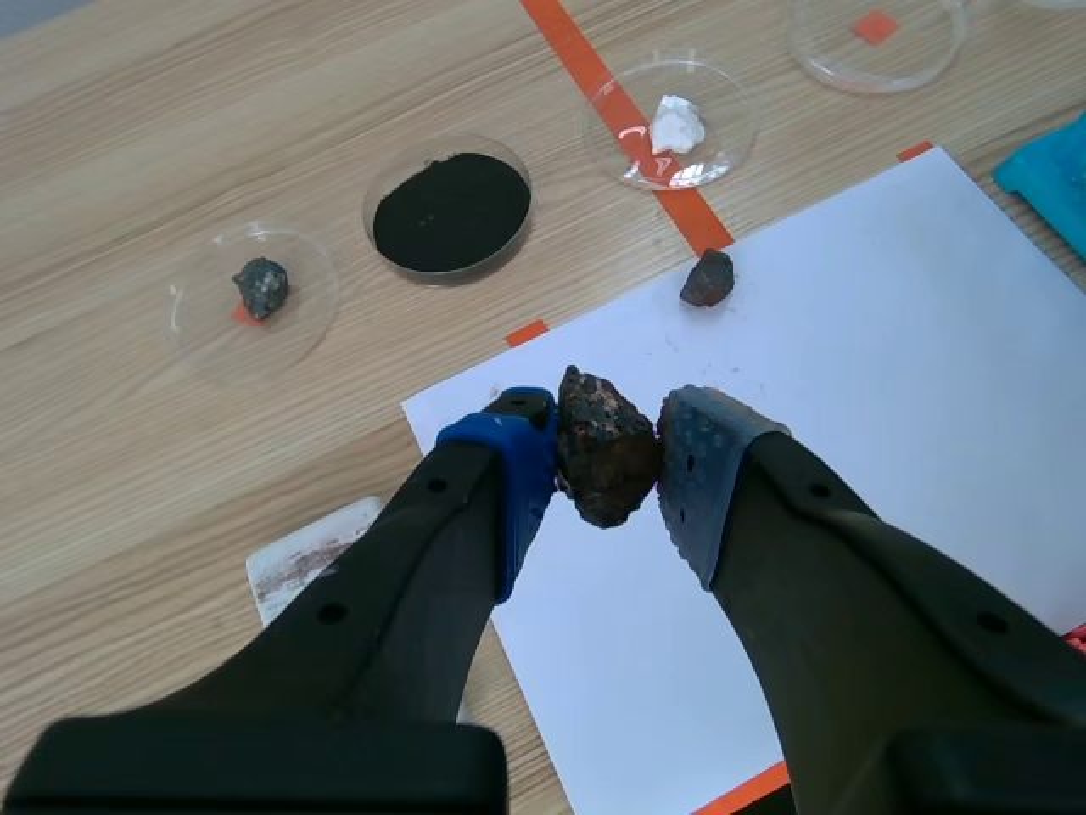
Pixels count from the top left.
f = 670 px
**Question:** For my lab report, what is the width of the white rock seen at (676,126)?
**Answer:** 1.0 inches

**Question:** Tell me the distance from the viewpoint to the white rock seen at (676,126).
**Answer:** 13.4 inches

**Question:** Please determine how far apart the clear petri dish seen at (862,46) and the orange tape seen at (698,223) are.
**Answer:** 5.8 inches

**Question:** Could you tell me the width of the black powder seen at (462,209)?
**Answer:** 3.2 inches

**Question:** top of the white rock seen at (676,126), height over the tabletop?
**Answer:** 0.6 inches

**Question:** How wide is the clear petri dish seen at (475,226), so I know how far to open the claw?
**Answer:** 3.6 inches

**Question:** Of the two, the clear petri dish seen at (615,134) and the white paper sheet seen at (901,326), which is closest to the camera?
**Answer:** the white paper sheet

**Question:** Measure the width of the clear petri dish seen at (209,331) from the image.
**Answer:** 3.5 inches

